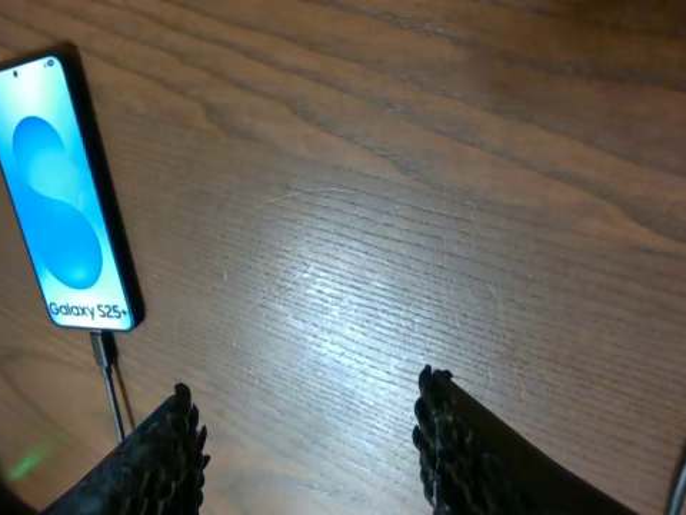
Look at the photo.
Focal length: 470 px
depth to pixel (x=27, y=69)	22.4 centimetres
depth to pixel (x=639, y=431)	20.5 centimetres
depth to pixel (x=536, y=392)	21.2 centimetres
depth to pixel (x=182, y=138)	22.1 centimetres
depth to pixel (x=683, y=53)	16.1 centimetres
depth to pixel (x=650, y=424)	20.3 centimetres
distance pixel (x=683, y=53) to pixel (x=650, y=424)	14.1 centimetres
